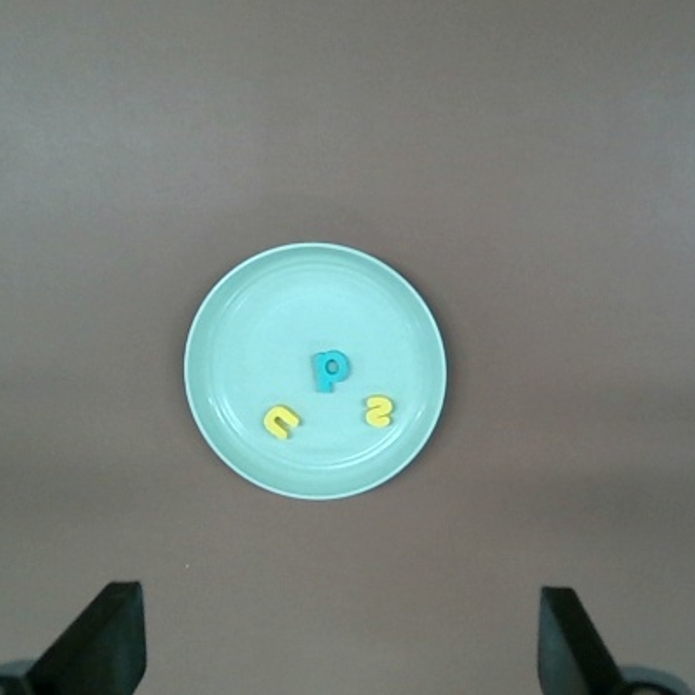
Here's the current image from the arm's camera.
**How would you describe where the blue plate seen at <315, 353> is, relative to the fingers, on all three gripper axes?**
It's 1.8 inches to the left, 0.8 inches up and 14.5 inches forward.

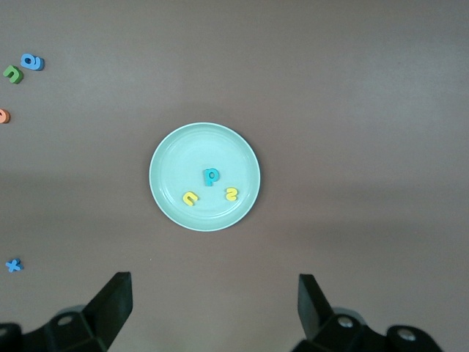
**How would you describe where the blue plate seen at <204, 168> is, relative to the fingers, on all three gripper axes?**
It's 1.8 inches to the left, 1.3 inches up and 14.4 inches forward.

